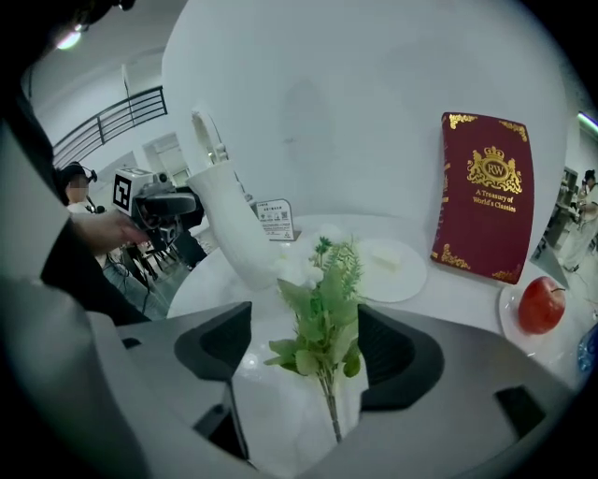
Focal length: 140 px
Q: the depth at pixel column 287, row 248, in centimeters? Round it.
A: 38cm
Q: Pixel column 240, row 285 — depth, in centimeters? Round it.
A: 30cm
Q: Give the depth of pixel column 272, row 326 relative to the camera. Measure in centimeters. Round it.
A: 20cm
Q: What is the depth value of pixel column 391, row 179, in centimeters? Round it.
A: 32cm
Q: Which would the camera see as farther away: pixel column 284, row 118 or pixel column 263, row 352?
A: pixel column 284, row 118
